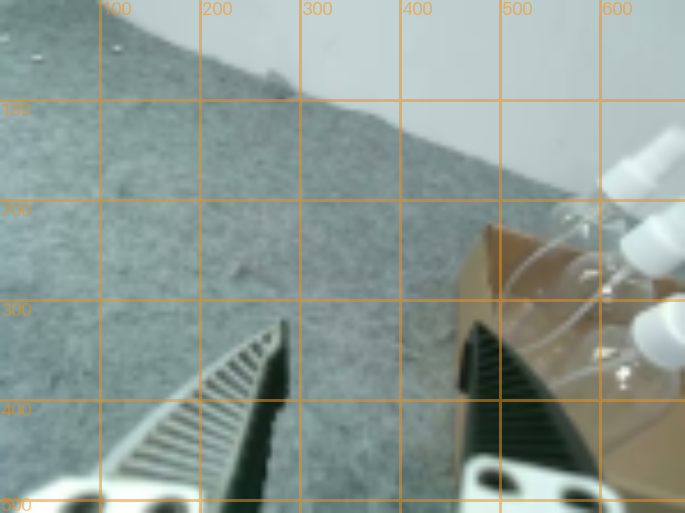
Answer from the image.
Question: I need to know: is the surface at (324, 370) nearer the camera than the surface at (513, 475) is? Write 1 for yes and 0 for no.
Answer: 0

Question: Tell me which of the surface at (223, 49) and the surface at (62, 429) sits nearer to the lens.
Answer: the surface at (62, 429)

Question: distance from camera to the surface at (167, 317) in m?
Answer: around 0.291 meters

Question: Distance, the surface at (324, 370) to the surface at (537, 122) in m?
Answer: around 0.362 meters

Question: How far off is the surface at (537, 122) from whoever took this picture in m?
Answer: around 0.501 meters

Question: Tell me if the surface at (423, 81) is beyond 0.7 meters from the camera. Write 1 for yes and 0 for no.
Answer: 0

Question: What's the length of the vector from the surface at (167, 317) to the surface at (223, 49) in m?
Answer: around 0.362 meters

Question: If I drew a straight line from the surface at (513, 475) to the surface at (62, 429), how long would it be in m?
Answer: around 0.230 meters

